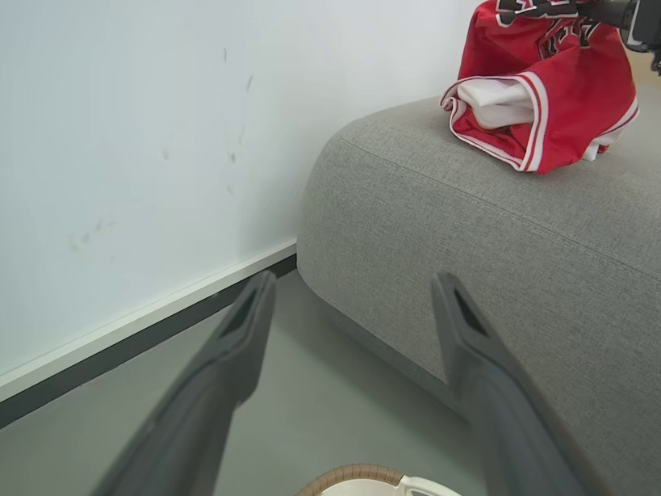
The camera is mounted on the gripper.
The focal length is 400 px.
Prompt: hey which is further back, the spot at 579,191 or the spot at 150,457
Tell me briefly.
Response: The more distant is the spot at 579,191.

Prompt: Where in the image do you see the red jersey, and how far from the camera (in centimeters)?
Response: 552,100, 36 centimetres

